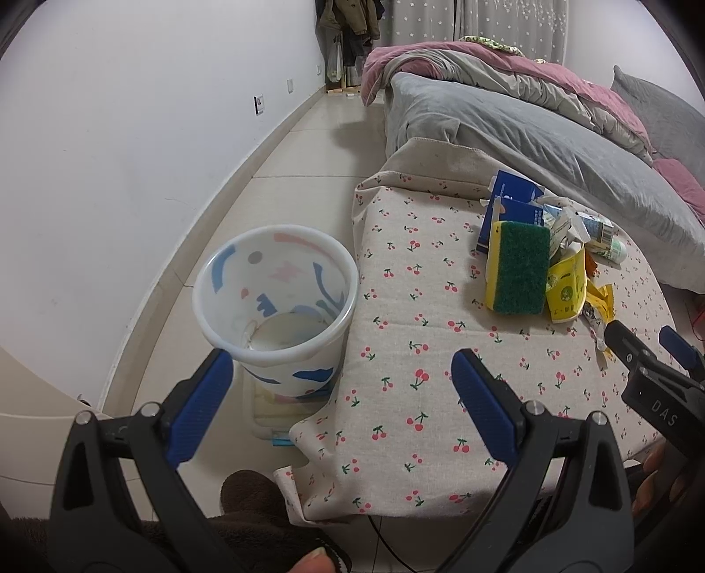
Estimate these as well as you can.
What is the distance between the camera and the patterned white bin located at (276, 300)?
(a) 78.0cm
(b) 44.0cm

b

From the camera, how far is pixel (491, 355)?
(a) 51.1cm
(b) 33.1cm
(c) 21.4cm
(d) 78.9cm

c

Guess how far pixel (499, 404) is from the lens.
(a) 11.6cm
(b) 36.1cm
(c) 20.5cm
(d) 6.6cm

d

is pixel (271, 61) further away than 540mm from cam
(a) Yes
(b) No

a

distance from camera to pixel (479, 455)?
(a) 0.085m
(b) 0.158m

b

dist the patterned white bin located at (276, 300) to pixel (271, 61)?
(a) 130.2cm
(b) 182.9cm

a

